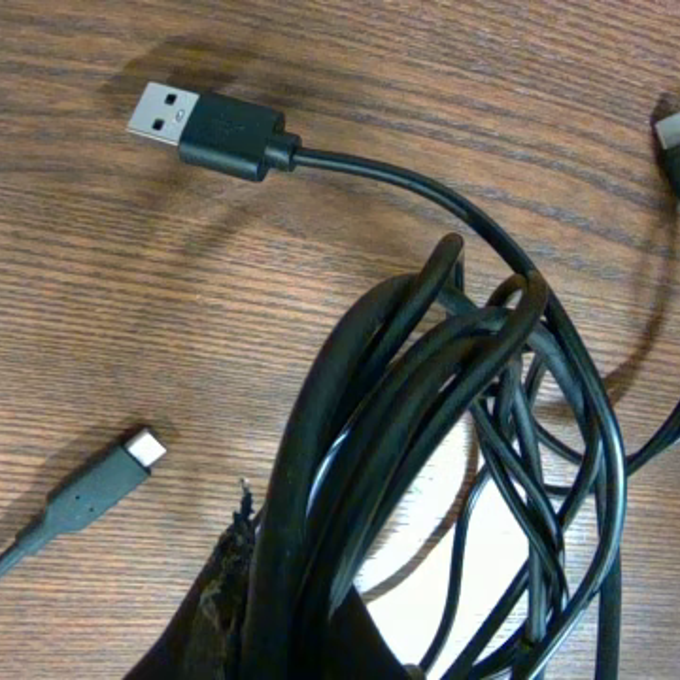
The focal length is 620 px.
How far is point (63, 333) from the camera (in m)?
0.141
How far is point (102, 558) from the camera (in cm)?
15.8
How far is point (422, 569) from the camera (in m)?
0.182
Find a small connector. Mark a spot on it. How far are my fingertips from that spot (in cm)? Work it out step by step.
Where the fingertips would meet: pixel (282, 558), depth: about 9.5 cm
Small connector: pixel (225, 133), depth: about 12.4 cm
Forward = object depth - fingertip depth = 12.4 - 9.5 = 2.9 cm
Right of the fingertips: about -1.2 cm
Down from the fingertips: about -7.6 cm
Total distance = sqrt(forward^2 + right^2 + down^2) = sqrt(2.9^2 + (-1.2)^2 + (-7.6)^2) = 8.2 cm
